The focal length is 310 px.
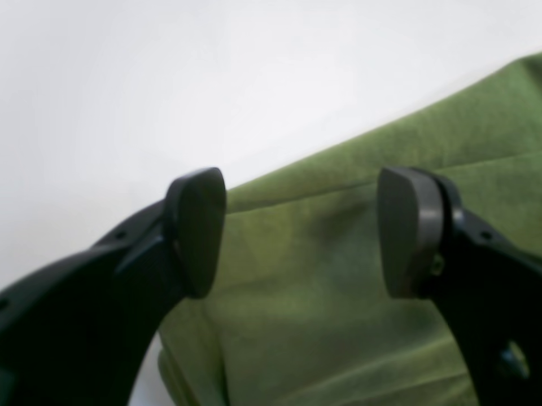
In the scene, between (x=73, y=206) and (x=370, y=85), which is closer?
(x=370, y=85)

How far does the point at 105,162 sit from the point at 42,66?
7.8cm

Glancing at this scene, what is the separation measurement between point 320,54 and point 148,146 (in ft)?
0.353

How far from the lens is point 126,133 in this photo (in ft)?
0.619

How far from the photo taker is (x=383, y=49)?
12.4cm

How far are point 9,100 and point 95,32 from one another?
0.092m

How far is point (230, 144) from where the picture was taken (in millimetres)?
157

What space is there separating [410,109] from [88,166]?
192 mm

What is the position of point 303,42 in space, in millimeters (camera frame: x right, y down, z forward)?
(15, -71, 135)

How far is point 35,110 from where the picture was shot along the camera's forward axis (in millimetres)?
222

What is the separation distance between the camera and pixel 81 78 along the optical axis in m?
0.199

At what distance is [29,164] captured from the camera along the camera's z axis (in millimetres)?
232

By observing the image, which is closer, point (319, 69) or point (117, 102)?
point (319, 69)

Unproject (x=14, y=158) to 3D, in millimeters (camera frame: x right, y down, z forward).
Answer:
(-178, -31, 237)

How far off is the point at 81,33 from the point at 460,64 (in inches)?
8.14

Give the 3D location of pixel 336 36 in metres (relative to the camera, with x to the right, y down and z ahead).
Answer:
(0.029, -0.071, 0.130)

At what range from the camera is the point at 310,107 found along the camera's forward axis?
0.137 metres

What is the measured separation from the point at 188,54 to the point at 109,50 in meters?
0.055

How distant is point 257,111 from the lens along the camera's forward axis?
0.148m

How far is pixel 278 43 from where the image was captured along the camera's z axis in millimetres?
140

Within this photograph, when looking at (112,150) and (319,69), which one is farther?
(112,150)
